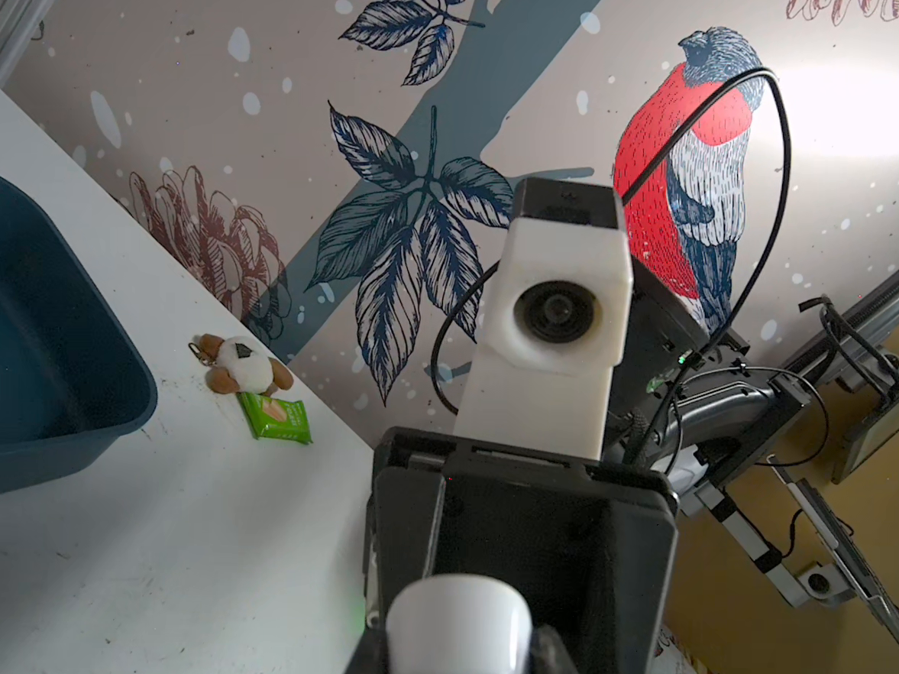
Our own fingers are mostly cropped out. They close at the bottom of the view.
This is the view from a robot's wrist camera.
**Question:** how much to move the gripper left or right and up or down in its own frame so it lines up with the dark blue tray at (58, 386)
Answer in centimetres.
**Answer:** left 29.9, then down 10.8

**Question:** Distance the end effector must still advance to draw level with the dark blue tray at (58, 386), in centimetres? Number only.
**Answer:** 28.6

